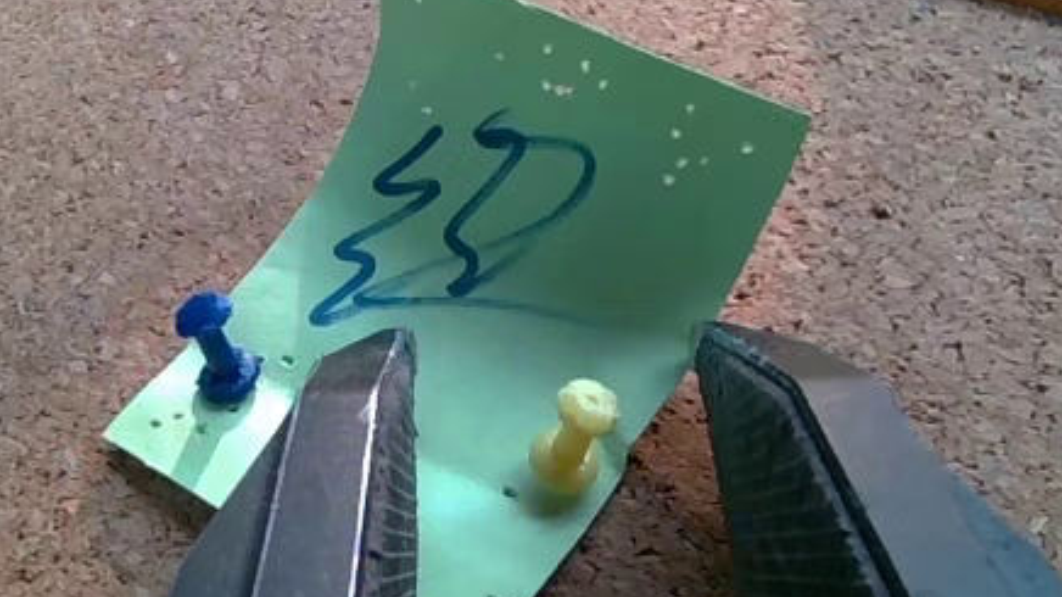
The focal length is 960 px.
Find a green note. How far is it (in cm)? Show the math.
Location: (546, 196)
Edge pixels: (308, 203), (659, 403)
Apparent size = √((659 - 308)² + (403 - 203)²) = 404 px
Actual size ≈ 5.1 cm
Distance from the camera = focal length · actual size / apparent size = 960 · 5.1 / 404 = 12.1 cm
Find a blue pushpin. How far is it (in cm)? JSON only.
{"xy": [227, 378], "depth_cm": 11.0}
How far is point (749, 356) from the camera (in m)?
0.084
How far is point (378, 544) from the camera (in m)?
0.066
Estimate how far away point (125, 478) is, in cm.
10.7
